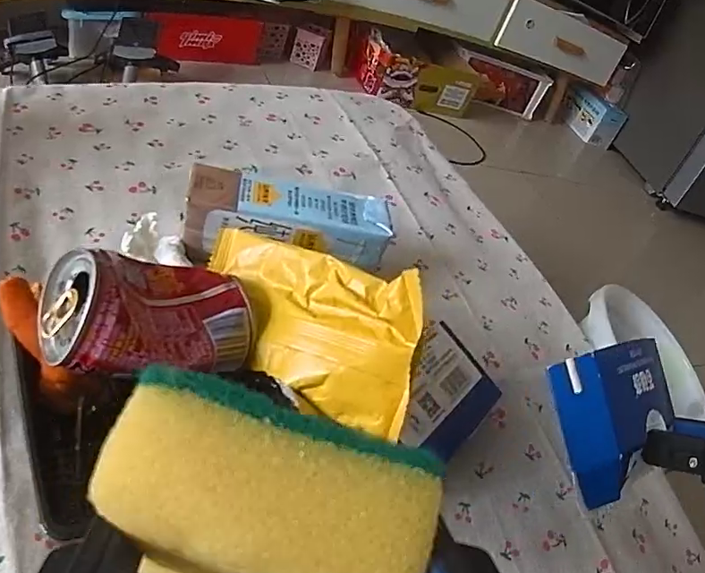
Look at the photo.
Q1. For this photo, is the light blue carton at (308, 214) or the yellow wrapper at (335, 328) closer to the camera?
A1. That's the yellow wrapper.

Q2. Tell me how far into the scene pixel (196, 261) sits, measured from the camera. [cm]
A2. It's 31.6 cm away.

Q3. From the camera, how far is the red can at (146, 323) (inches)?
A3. It's 7.9 in away.

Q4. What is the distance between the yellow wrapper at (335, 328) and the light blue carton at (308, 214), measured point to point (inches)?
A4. Best guess: 3.7 in.

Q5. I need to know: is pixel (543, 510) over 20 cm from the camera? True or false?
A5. True

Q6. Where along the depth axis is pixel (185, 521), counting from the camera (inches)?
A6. Estimated at 3.4 in.

